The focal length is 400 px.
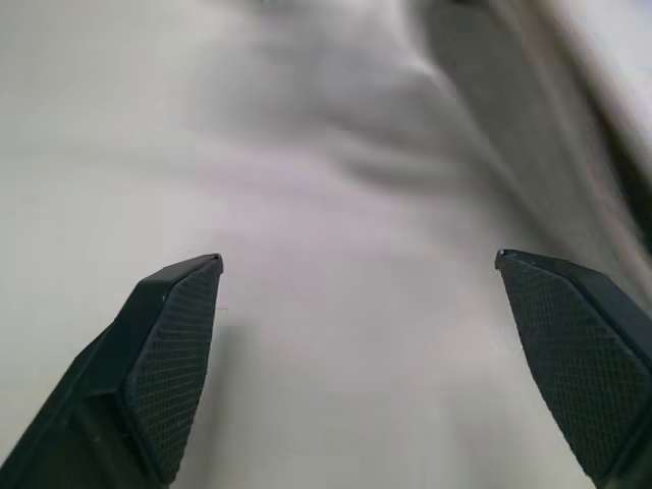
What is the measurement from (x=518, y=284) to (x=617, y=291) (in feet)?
0.079

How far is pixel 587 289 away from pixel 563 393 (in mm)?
20

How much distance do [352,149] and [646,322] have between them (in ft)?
0.441

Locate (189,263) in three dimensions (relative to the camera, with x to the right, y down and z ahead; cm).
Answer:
(-2.9, 0.4, 8.8)

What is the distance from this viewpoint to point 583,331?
0.068 meters

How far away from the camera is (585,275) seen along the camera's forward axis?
72 millimetres

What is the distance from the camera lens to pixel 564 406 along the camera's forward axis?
73mm

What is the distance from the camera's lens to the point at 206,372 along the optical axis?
89 mm

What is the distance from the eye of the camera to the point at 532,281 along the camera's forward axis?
0.085m

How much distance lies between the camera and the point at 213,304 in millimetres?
95

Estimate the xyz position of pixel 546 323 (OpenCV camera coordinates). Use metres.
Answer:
(0.045, 0.016, 0.080)

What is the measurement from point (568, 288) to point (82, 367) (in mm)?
82

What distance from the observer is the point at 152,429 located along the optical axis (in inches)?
2.46

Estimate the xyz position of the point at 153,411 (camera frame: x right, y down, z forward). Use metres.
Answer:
(-0.026, 0.026, 0.063)

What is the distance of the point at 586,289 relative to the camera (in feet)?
0.227

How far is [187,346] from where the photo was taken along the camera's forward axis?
0.077 metres
